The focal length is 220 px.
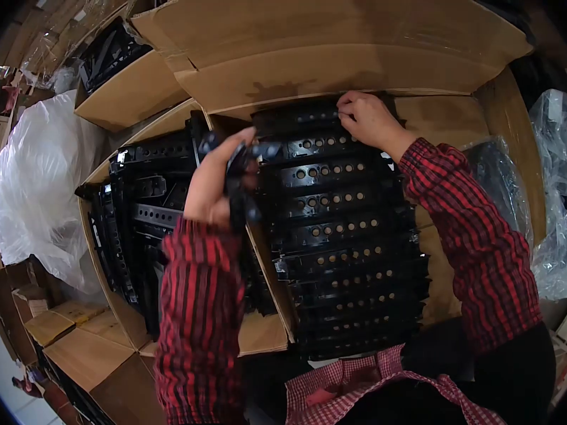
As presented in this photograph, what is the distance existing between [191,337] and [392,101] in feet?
1.664

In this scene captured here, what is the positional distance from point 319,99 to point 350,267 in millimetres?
317

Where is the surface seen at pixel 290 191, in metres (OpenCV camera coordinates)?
(0.013, -0.038, 0.394)

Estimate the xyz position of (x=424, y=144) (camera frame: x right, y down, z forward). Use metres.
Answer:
(0.189, -0.092, 0.237)

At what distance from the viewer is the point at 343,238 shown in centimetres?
38.8

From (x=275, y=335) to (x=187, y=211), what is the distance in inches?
15.32

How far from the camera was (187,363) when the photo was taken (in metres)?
0.182

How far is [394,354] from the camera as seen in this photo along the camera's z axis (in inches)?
14.16

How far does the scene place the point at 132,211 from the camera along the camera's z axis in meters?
0.476

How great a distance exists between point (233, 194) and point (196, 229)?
0.056 metres

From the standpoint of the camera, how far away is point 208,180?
0.230 meters

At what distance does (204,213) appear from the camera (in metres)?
0.229

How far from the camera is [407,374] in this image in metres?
0.183

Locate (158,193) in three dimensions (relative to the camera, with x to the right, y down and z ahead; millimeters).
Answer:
(-311, -49, 476)

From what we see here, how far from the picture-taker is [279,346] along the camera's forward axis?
0.411 metres

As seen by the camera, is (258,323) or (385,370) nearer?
(385,370)

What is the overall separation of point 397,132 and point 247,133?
0.675 ft

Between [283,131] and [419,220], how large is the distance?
0.311 m

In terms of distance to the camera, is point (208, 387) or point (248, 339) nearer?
point (208, 387)

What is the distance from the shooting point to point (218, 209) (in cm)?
23.6

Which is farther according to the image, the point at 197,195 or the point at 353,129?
the point at 353,129

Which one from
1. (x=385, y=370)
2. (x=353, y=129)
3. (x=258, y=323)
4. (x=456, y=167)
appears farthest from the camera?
(x=258, y=323)

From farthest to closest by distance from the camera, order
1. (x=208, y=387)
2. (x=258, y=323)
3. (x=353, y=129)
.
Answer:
1. (x=258, y=323)
2. (x=353, y=129)
3. (x=208, y=387)
